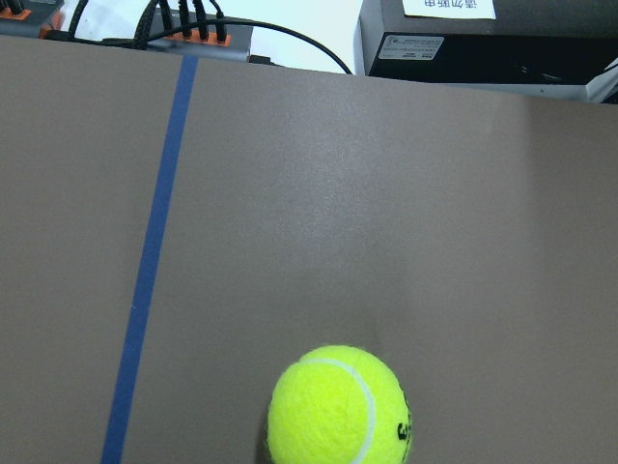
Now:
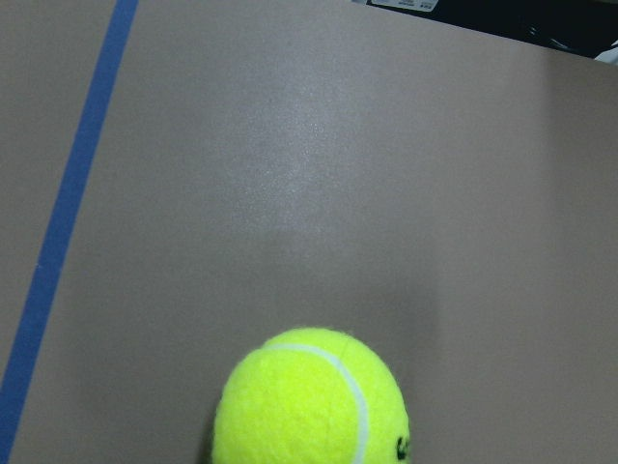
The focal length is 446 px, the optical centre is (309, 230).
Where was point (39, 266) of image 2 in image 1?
[133, 306]
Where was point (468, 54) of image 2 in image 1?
[458, 108]
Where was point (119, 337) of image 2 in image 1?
[194, 357]
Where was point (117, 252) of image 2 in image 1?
[188, 293]
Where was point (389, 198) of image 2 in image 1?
[395, 236]
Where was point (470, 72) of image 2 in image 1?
[460, 124]
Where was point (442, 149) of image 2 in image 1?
[438, 191]
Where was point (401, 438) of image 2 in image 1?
[401, 423]
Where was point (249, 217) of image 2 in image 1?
[284, 259]
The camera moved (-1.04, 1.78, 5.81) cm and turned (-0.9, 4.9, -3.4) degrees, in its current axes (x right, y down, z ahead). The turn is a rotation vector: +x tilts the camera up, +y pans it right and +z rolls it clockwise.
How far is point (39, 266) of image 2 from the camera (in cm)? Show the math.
Same point in image 1: (133, 306)
Lens distortion: small
With the camera's turn undone = (133, 306) rotated by (0.9, -4.9, 3.4) degrees = (84, 290)
Disparity in x = 84 - 39 = 45 px
Pixels from centre = 84 - 309 = -225 px
Depth = (focal length * move right - pixels from centre * move ahead) / disparity = (446 * (-1.04) - (-225) * 5.81) / 45 = (-463.84 - (-1307.25)) / 45 = 843.41 / 45 = 18.7 cm
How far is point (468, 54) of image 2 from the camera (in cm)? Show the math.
Same point in image 1: (458, 108)
Lens distortion: small
With the camera's turn undone = (458, 108) rotated by (0.9, -4.9, 3.4) degrees = (424, 111)
Disparity in y = 111 - 54 = 57 px
Pixels from centre = 111 - 230 = -119 px
Depth = (focal length * move down - pixels from centre * move ahead) / disparity = (446 * 1.78 - (-119) * 5.81) / 57 = (793.88 - (-691.39)) / 57 = 1485.27 / 57 = 26.1 cm
